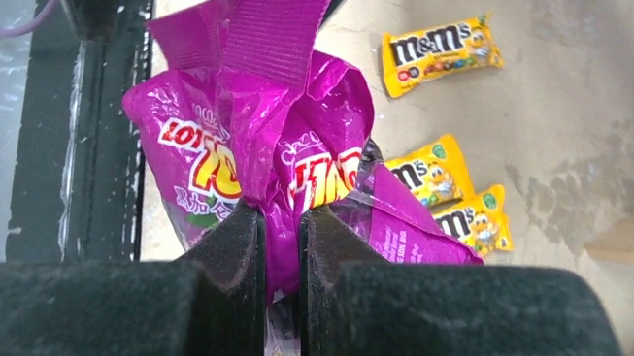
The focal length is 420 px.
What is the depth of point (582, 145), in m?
0.442
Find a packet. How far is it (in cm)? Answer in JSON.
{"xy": [442, 49], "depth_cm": 41.7}
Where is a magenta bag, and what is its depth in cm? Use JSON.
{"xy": [253, 116], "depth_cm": 10.7}
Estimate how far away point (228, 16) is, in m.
0.133
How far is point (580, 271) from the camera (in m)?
0.420
